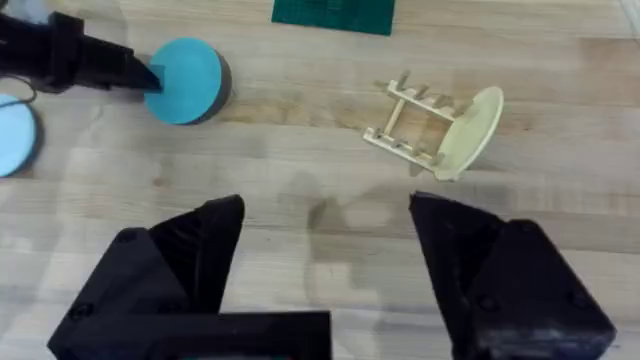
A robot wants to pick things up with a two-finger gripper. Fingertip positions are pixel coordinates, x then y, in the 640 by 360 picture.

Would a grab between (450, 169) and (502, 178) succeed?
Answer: No

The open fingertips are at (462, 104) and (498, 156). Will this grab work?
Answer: Yes

